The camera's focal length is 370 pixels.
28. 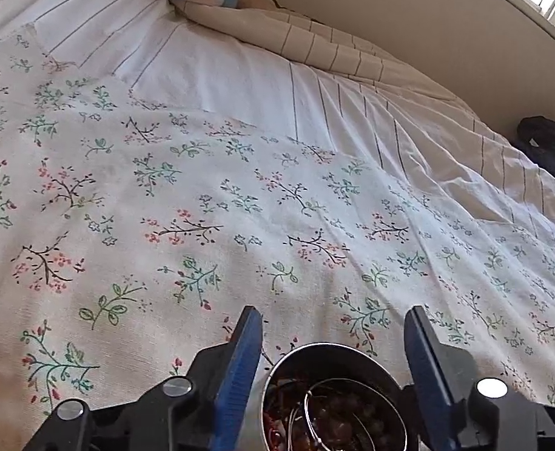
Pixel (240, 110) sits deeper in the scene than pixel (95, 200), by 23.8 cm.
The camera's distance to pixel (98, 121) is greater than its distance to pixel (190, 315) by 11.6 cm.
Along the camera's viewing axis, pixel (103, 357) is 17.6 cm out.
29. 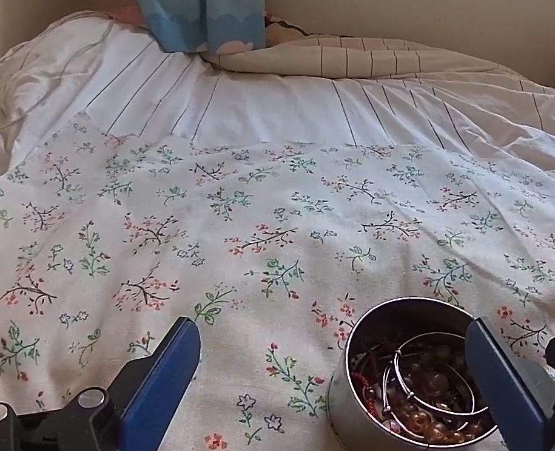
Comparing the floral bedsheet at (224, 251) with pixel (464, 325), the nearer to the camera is pixel (464, 325).
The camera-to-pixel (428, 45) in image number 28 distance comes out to 88.4 cm.
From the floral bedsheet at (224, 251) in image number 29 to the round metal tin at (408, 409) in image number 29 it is 18.3 cm.
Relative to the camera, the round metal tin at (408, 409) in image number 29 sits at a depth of 17.2 cm.
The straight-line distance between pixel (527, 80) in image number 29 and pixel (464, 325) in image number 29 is 75.5 cm.
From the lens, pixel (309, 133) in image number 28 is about 51.7 cm away.
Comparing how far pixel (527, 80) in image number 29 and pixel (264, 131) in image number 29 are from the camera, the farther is pixel (527, 80) in image number 29.
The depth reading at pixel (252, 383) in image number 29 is 19.9 cm.
